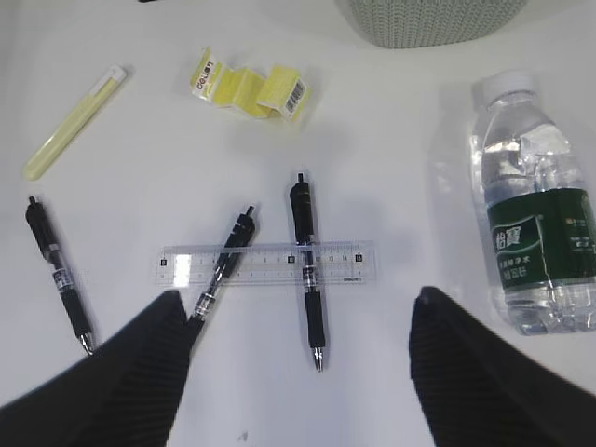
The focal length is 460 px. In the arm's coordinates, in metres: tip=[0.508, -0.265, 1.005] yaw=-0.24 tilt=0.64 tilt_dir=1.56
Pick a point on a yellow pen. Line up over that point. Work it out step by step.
Yellow pen: pixel (110, 81)
Where the gripper would land: (342, 297)
Gap right in the image ≈ -0.202 m
Gap up in the image ≈ 0.195 m
Image right, in the arm's axes = (cos(yaw), sin(yaw)) = (cos(-0.24), sin(-0.24)) = (0.971, -0.238)
Image up, in the arm's axes = (-sin(yaw), cos(yaw)) = (0.238, 0.971)
Move = gap right × image right + gap up × image up = -0.202 × (0.971, -0.238) + 0.195 × (0.238, 0.971) = (-0.150, 0.237) m
Target = tip + move = (0.508, -0.265) + (-0.150, 0.237) = (0.358, -0.028) m
Length of the move = √((-0.150)² + 0.237²) = 0.280 m
Lined up before moving (within 0.02 m)? 0.280 ≥ 0.02, so no
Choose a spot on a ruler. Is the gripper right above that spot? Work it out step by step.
Ruler: pixel (345, 263)
Where the gripper would land: (342, 297)
Gap right in the image ≈ 0.003 m
Gap up in the image ≈ 0.025 m
Image right, in the arm's axes = (cos(yaw), sin(yaw)) = (cos(-0.24), sin(-0.24)) = (0.971, -0.238)
Image up, in the arm's axes = (-sin(yaw), cos(yaw)) = (0.238, 0.971)
Move = gap right × image right + gap up × image up = 0.003 × (0.971, -0.238) + 0.025 × (0.238, 0.971) = (0.009, 0.024) m
Target = tip + move = (0.508, -0.265) + (0.009, 0.024) = (0.517, -0.241) m
Length of the move = √(0.009² + 0.024²) = 0.026 m
Lined up (within 0.02 m)? 0.026 ≥ 0.02, so no
